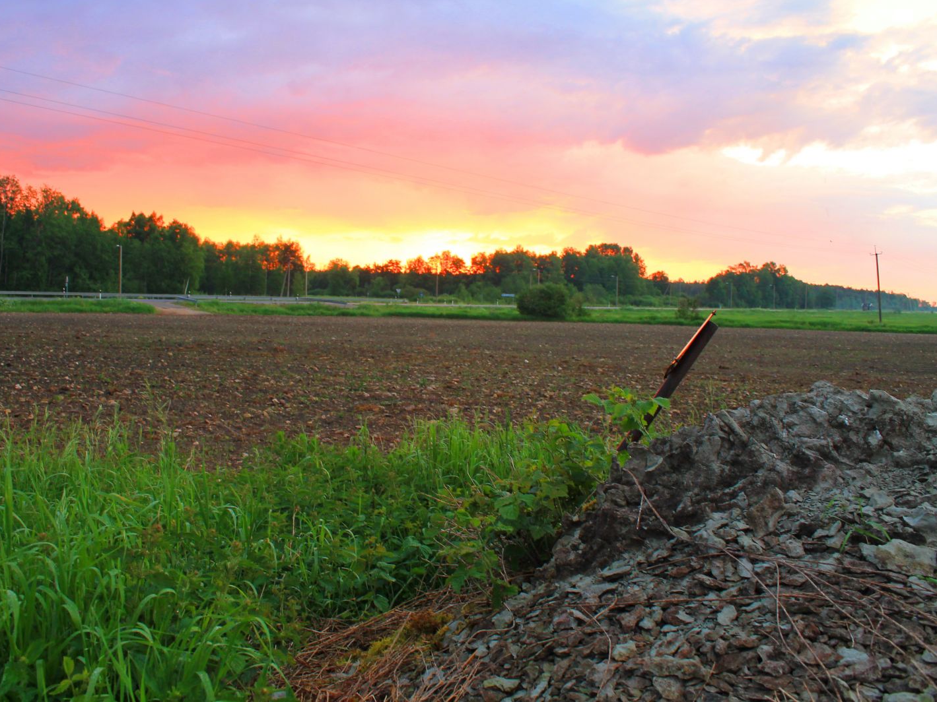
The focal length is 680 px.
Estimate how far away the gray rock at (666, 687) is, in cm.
193.8
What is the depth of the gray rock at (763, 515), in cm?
254.7
